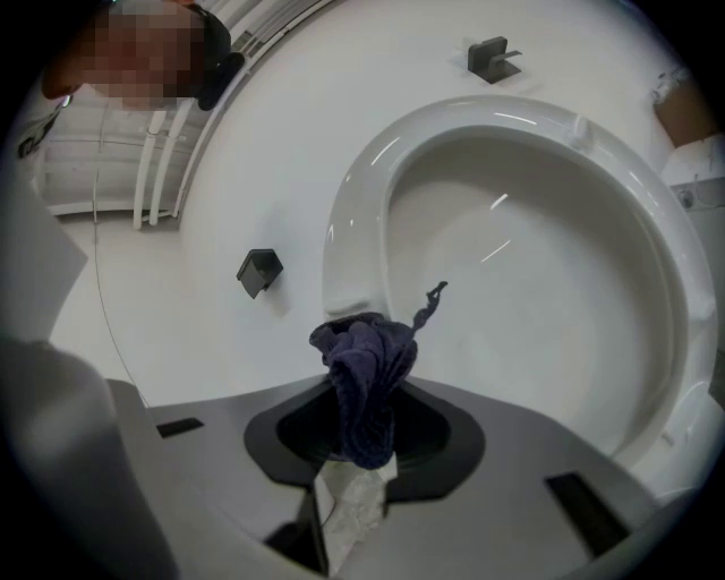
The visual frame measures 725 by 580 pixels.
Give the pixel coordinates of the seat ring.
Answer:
[354, 227]

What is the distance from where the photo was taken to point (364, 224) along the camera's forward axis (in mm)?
138

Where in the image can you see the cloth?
(365, 368)

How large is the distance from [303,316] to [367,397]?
23.54 inches

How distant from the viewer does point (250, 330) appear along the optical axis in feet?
2.61

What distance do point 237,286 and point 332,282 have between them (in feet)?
2.97

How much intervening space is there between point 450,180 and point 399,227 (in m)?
0.06

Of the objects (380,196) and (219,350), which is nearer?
(380,196)

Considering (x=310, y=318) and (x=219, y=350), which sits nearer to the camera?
(x=310, y=318)

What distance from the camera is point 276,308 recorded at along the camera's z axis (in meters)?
0.68

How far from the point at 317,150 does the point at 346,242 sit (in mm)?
595

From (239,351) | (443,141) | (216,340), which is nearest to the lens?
(443,141)

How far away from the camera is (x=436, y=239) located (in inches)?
5.47

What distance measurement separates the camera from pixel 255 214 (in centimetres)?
65.4

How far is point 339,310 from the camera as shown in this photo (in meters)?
0.15

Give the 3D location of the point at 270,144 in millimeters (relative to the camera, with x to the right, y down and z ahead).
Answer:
(-434, -666, 571)

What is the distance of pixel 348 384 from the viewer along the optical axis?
86 mm

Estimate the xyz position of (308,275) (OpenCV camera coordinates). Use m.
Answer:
(-0.203, -0.055, 0.588)

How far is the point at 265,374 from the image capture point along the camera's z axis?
0.82 m
